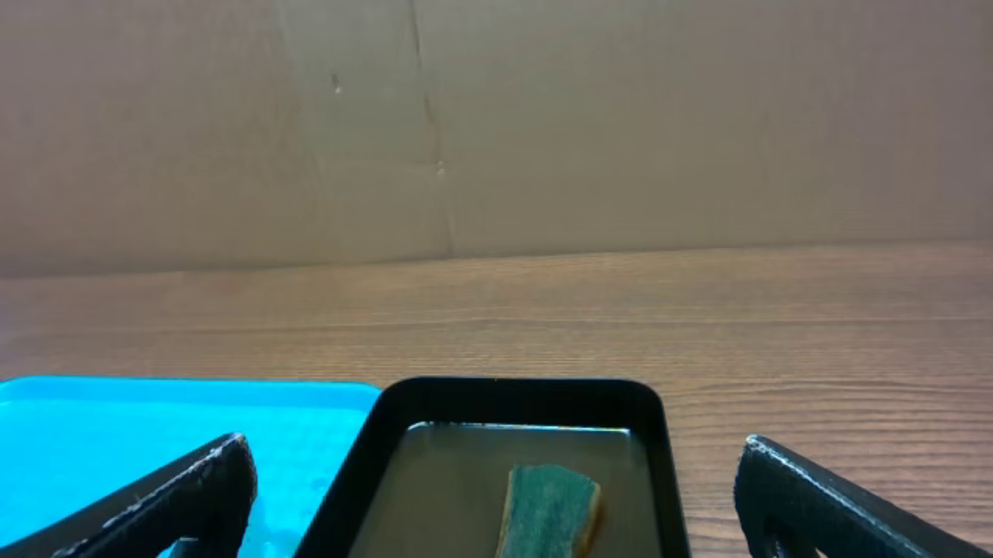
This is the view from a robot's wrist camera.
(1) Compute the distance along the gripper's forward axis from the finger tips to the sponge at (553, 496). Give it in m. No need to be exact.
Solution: 0.13 m
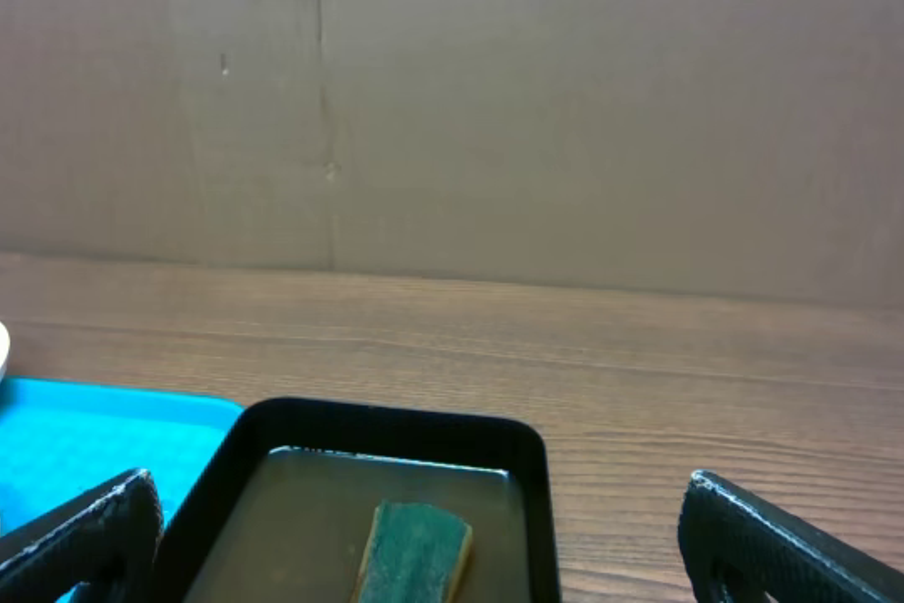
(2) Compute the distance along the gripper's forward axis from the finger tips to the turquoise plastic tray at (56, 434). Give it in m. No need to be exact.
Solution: 0.23 m
